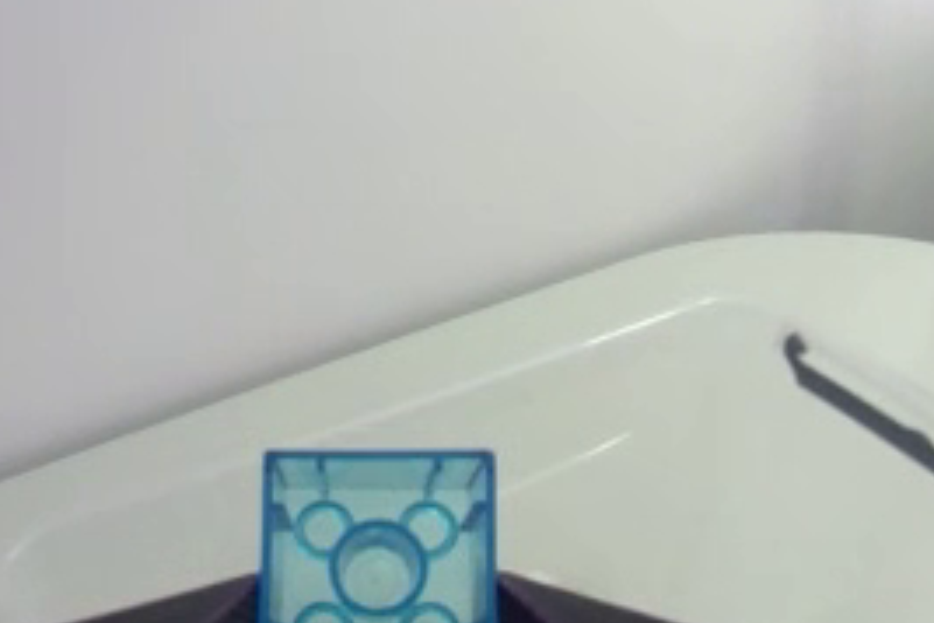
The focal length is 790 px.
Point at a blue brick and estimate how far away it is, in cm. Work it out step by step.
Location: (383, 568)
Edges: (260, 567), (494, 567)
Size in pixels = 494 - 260 = 234 px
Real size ~ 3.2 cm
Depth = focal length * real size / size in pixels = 790 * 3.2 / 234 = 10.8 cm
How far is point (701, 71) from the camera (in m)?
0.70
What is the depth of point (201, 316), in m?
0.55
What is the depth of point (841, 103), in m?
0.85
